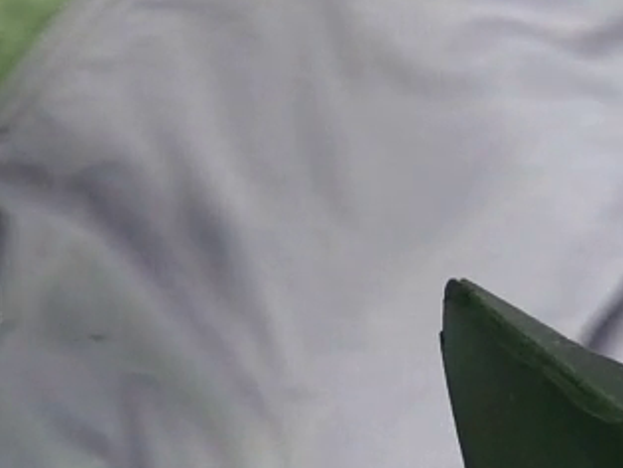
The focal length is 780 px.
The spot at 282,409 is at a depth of 28.4 centimeters.
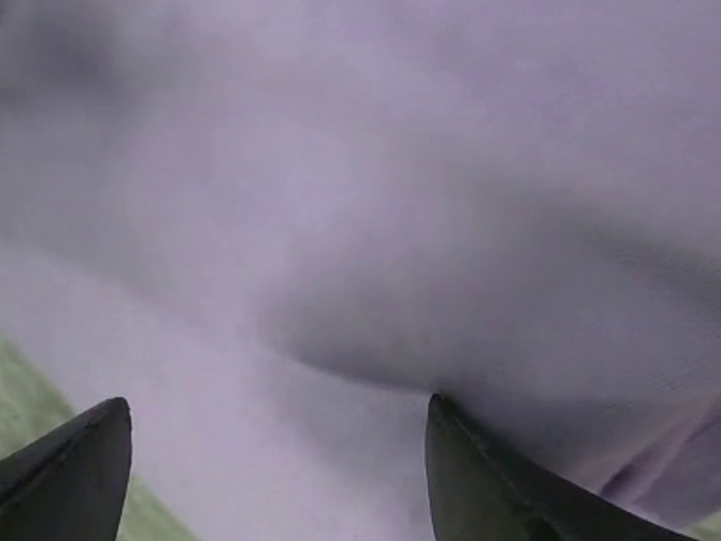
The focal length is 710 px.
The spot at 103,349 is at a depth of 22.1 centimeters.
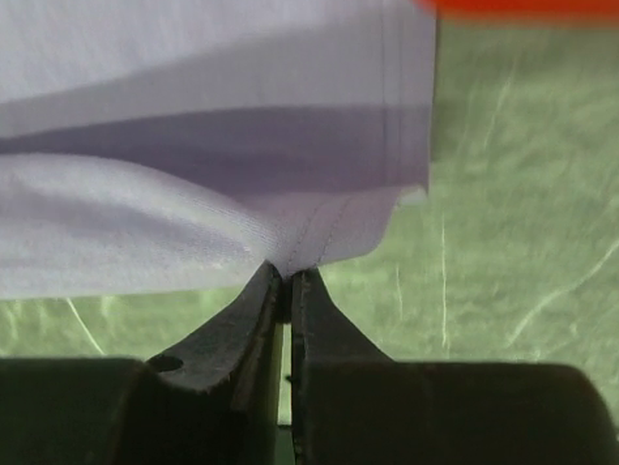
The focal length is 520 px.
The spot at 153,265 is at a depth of 22.9 centimeters.
